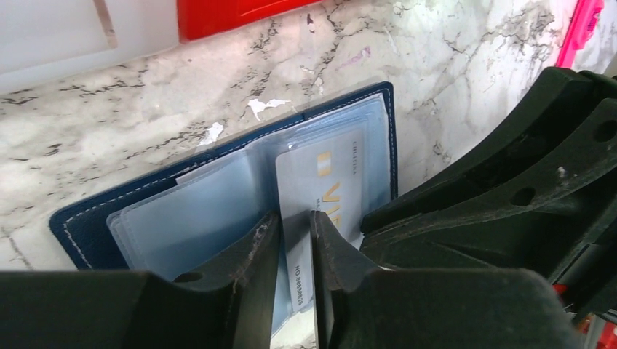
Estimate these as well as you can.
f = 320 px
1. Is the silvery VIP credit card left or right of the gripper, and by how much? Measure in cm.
Roughly 1.2cm right.
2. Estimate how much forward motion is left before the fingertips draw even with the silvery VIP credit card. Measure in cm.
It's 2.1cm.
